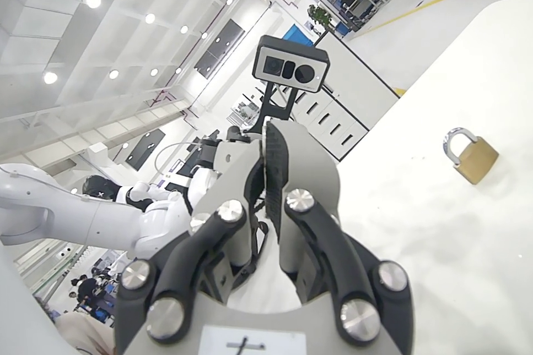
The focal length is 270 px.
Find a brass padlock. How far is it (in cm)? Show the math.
Position in the image: (475, 161)
Opposite edges: (454, 167), (481, 138)
Size in the image = sqrt((481 - 454)^2 + (167 - 138)^2) = 40 px
Physical size ≈ 4.1 cm
Distance from the camera = focal length * physical size / size in the image = 270 * 4.1 / 40 = 27.7 cm
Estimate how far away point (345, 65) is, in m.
1.80
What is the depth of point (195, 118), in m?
5.79
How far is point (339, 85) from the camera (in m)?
1.84
